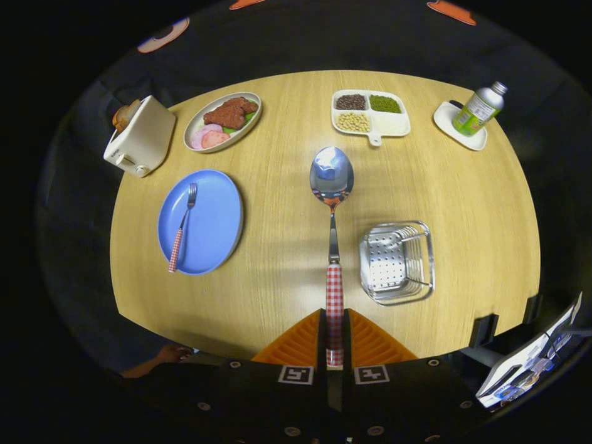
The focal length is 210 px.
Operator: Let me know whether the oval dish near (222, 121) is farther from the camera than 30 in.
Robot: no
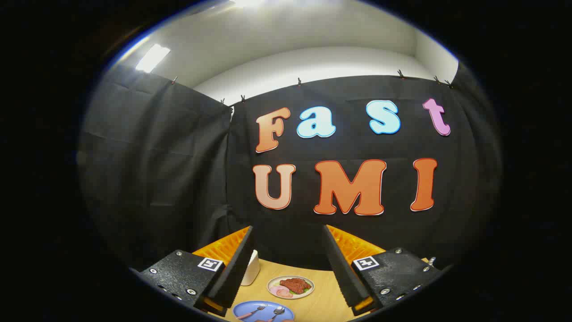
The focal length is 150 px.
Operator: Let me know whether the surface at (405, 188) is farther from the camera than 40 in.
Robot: no
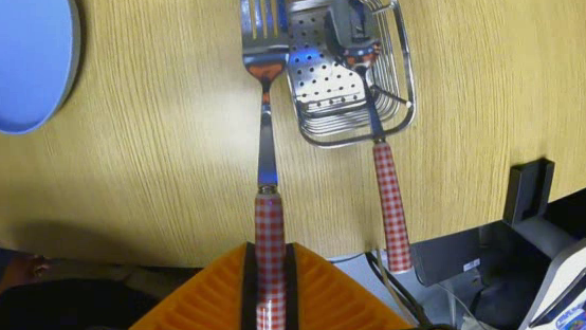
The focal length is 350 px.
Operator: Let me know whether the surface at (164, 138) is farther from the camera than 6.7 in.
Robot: yes
